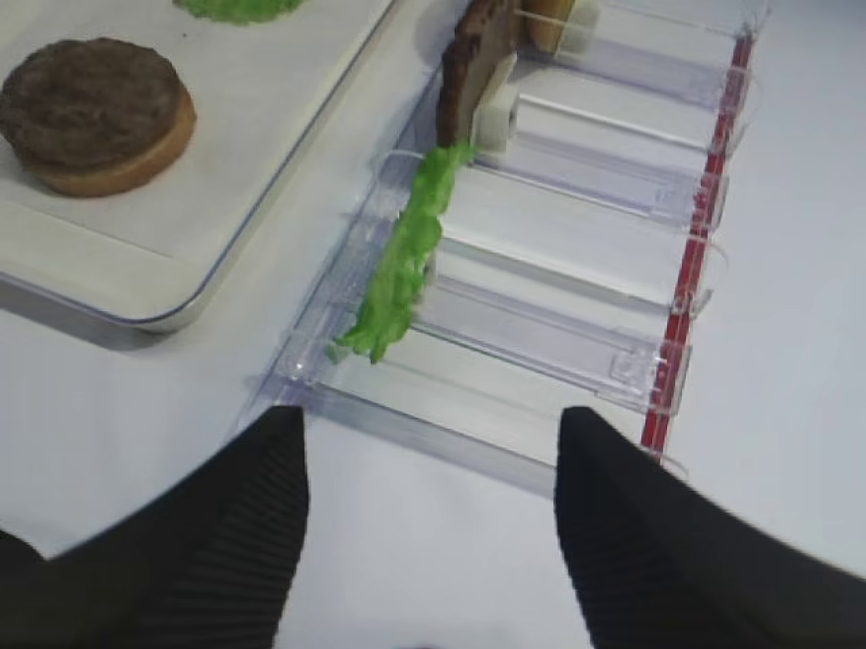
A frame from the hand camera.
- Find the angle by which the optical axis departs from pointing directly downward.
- ~28°.
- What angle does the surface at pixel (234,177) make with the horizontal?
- ~1°.
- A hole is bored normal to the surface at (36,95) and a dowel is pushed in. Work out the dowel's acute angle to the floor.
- ~84°.
